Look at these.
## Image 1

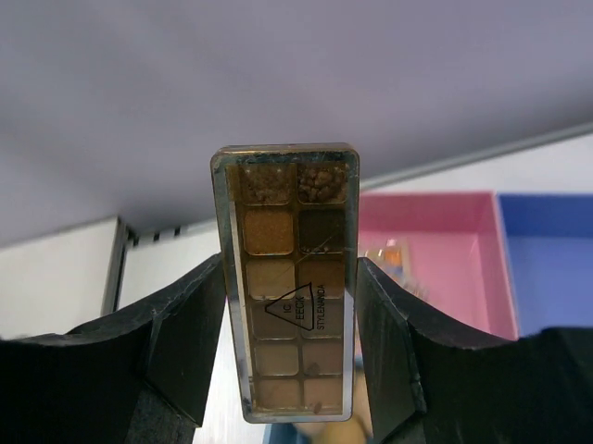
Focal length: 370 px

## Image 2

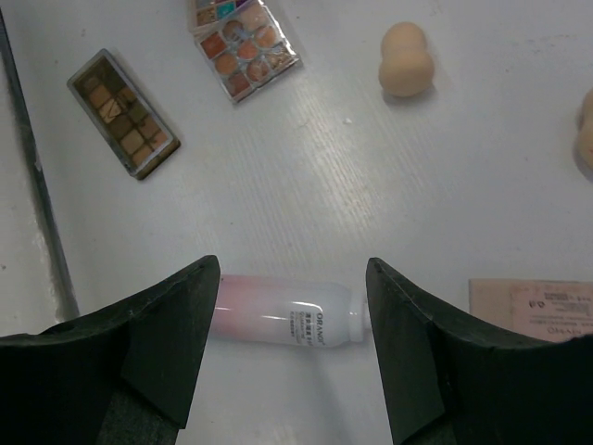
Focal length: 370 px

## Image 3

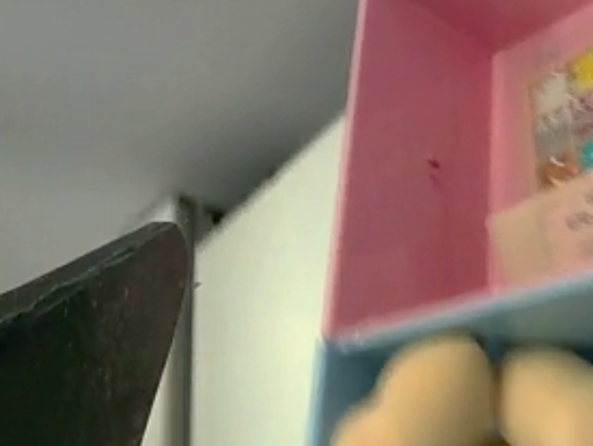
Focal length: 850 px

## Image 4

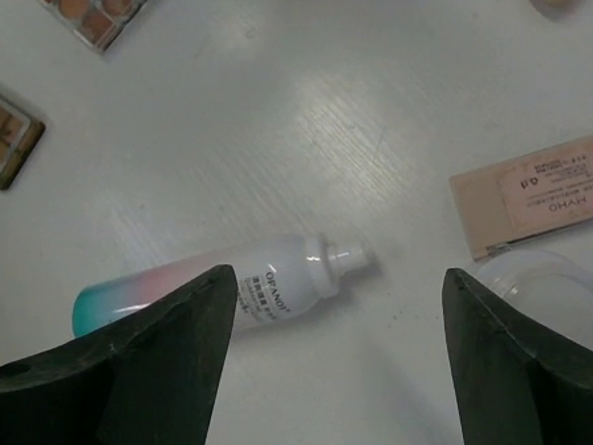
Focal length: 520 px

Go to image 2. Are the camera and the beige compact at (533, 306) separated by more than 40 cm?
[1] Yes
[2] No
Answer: [2] No
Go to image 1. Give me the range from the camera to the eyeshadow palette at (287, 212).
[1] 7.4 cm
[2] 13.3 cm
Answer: [2] 13.3 cm
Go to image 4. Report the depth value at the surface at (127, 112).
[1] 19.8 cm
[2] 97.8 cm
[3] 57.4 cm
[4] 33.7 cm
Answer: [4] 33.7 cm
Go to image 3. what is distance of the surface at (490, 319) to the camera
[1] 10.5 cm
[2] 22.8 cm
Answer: [2] 22.8 cm
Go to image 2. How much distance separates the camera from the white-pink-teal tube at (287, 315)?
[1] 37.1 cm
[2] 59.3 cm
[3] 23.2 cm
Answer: [3] 23.2 cm
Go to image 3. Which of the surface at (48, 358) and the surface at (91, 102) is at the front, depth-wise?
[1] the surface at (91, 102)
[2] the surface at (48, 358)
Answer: [2] the surface at (48, 358)
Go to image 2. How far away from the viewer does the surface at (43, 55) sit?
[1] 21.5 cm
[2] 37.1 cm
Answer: [2] 37.1 cm
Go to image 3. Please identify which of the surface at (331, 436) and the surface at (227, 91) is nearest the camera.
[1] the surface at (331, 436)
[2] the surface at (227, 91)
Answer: [1] the surface at (331, 436)
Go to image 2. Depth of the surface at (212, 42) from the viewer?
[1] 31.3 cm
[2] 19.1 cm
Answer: [1] 31.3 cm
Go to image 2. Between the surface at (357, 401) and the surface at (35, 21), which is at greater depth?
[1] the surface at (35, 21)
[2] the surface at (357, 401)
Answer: [1] the surface at (35, 21)
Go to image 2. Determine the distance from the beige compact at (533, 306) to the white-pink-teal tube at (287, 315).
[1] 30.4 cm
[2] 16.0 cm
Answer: [2] 16.0 cm
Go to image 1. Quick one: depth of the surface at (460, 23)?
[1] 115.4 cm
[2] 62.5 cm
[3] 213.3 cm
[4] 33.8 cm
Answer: [4] 33.8 cm
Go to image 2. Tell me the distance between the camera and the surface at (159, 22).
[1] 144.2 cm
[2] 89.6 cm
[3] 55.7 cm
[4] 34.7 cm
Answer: [4] 34.7 cm
